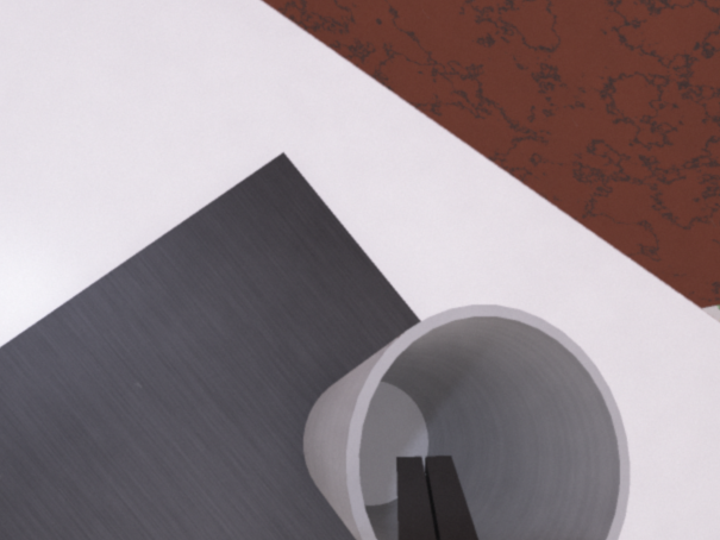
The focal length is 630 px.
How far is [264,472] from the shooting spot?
23.3 cm

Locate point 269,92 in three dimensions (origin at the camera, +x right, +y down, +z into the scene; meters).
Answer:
(-0.039, -0.076, 0.268)

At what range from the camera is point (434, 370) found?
217mm

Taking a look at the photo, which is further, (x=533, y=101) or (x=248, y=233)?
(x=533, y=101)

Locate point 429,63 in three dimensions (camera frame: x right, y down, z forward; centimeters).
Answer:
(7.4, -22.2, 67.8)

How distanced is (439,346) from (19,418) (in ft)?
0.473

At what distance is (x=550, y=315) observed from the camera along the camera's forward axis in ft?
0.932

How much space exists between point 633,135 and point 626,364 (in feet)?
1.310

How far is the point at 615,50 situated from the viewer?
54.4 cm

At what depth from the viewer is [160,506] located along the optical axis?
221mm

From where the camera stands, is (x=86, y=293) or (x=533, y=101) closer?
(x=86, y=293)

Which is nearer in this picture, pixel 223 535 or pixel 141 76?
pixel 223 535

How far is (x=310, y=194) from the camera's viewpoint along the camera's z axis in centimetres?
26.2

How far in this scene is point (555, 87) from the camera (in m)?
0.616

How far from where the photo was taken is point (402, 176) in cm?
27.8

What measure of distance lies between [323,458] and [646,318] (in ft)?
0.625

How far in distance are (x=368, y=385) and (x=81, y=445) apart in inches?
4.98
